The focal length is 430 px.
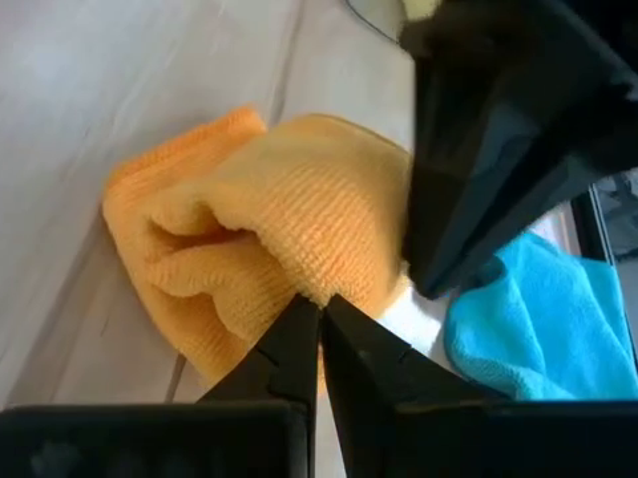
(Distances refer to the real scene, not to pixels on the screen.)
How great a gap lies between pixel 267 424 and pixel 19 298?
119 millimetres

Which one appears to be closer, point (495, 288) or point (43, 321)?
point (43, 321)

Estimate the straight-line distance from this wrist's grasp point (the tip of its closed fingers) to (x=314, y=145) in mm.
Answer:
50

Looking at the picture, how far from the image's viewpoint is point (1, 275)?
118 mm

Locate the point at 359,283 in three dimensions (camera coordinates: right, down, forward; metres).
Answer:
(0.010, 0.011, 0.107)

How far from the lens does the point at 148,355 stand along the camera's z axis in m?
0.139

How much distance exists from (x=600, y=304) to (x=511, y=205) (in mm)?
305

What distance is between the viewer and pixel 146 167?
0.501 feet

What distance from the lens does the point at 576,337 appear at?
0.318 m

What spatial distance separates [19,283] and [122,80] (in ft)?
0.299

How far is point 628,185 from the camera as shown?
3317 mm

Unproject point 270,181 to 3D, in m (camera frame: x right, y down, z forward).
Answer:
(-0.013, -0.015, 0.112)

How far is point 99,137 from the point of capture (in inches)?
6.01

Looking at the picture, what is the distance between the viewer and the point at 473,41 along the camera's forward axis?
11.9cm

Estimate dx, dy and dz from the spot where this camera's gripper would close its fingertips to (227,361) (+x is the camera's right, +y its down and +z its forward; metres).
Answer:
(-0.030, 0.019, 0.020)

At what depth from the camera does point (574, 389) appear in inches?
12.04

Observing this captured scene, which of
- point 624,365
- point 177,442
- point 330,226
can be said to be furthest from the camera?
point 624,365

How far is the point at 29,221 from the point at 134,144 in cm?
5.0

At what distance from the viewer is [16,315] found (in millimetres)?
117

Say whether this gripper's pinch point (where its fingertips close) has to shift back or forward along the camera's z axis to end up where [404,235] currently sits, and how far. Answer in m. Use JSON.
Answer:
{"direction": "forward", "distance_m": 0.029}

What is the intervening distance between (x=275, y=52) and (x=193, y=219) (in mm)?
151

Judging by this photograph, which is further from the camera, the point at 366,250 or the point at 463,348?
the point at 463,348

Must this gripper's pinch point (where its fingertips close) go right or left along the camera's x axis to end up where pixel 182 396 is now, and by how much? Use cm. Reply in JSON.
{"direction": "left", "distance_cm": 4.9}

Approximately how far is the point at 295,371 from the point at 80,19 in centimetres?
17.2

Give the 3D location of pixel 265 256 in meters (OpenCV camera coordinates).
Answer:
(-0.014, 0.005, 0.112)

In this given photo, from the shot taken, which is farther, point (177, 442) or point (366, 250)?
point (366, 250)

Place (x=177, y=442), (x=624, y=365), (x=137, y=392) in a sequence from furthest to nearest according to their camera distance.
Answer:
(x=624, y=365), (x=137, y=392), (x=177, y=442)
